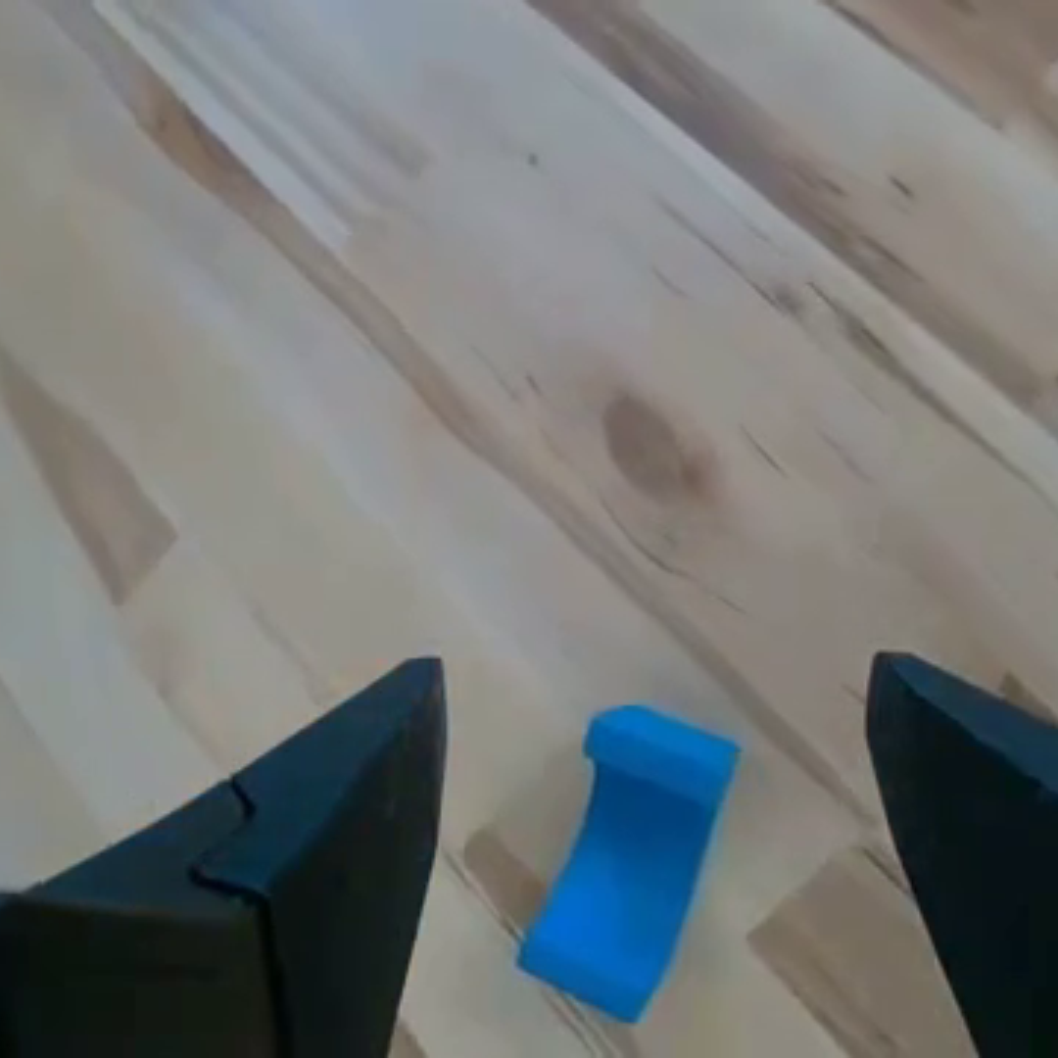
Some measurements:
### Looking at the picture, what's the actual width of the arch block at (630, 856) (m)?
0.031 metres

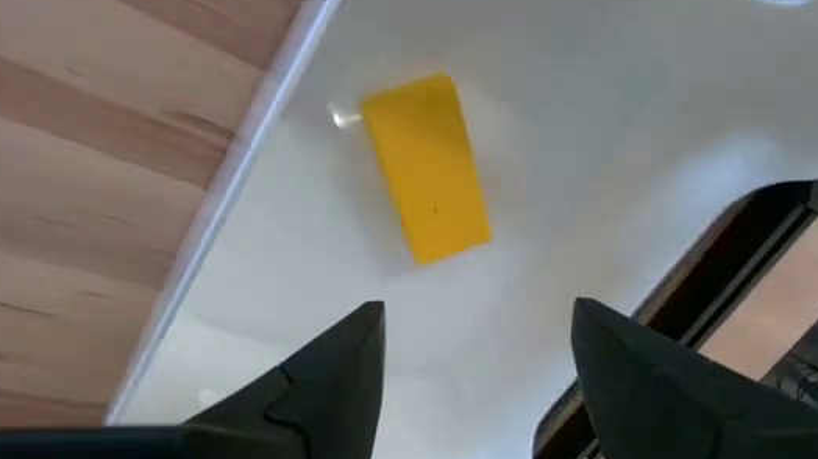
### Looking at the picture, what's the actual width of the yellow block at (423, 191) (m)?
0.030 metres

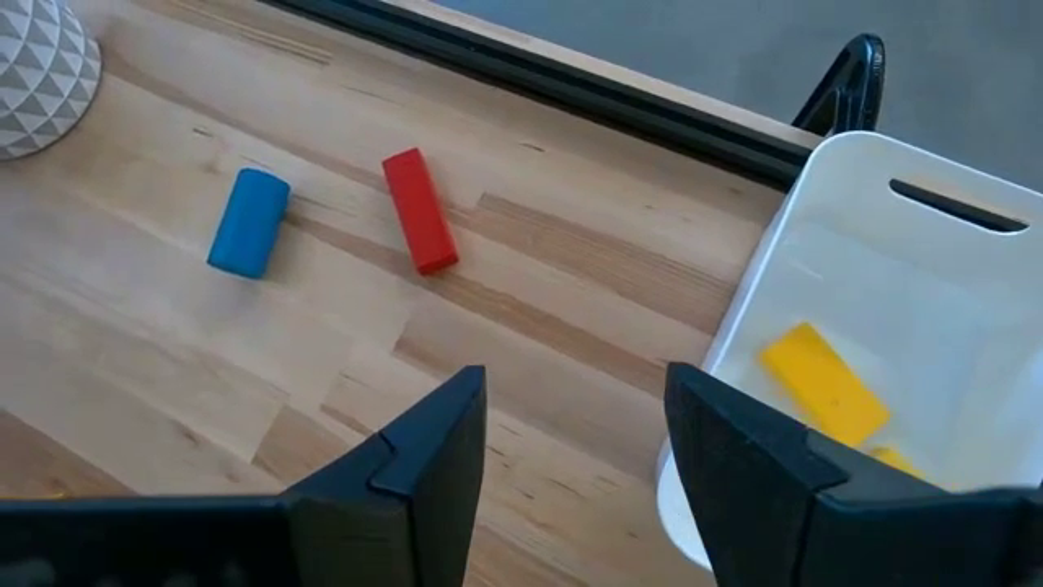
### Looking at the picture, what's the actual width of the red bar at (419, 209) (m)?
0.028 metres

